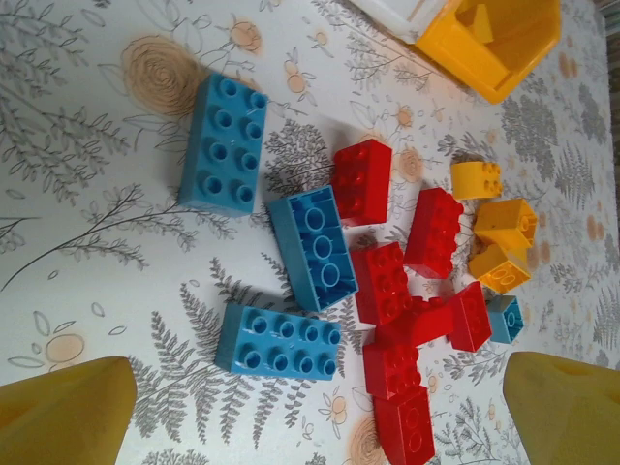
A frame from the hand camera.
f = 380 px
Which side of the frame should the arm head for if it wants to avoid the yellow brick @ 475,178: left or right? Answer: Left.
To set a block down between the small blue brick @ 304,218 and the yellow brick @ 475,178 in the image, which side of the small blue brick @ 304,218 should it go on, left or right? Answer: Right.
